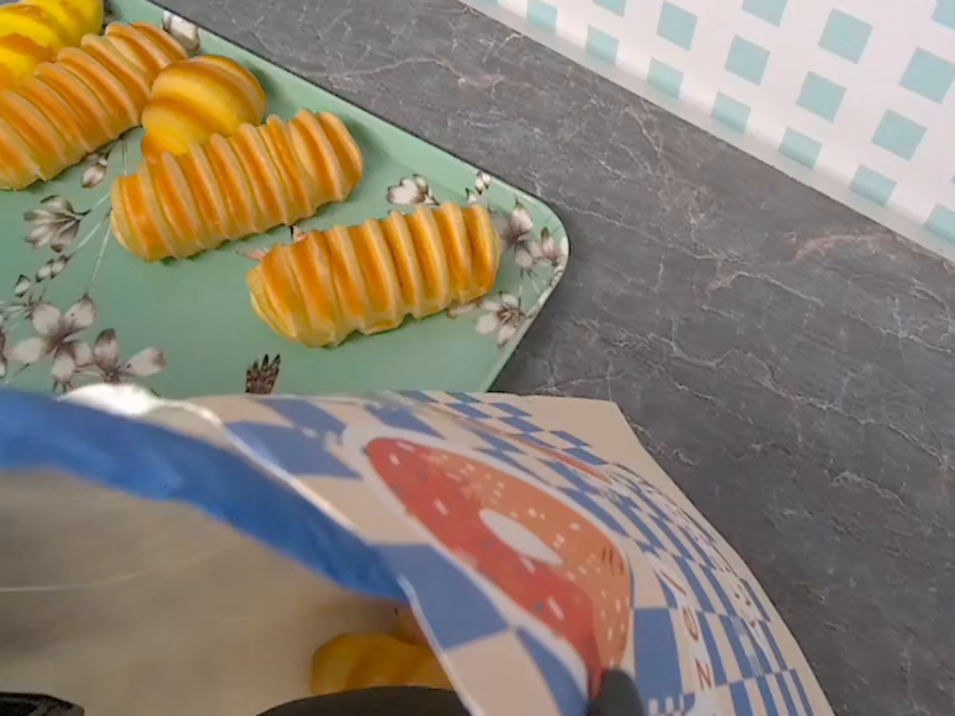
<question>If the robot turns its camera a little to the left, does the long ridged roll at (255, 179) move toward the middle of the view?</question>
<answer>Yes.</answer>
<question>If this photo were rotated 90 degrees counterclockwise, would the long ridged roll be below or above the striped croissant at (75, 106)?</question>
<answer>Above.</answer>
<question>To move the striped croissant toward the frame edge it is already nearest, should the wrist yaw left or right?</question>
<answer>Right.</answer>
